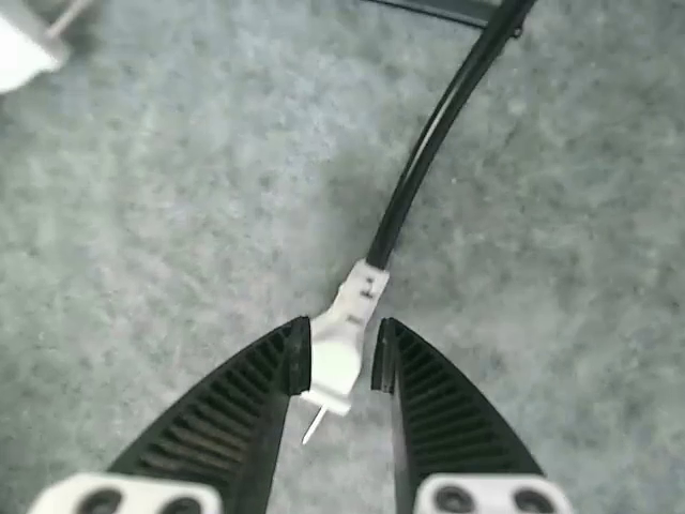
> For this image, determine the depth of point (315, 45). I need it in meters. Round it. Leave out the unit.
0.12
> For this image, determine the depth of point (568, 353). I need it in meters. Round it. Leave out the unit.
0.13
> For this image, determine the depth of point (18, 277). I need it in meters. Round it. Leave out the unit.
0.14
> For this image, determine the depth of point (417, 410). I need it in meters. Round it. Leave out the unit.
0.10
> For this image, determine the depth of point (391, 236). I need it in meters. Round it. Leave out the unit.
0.13
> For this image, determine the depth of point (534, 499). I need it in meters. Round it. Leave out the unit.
0.07
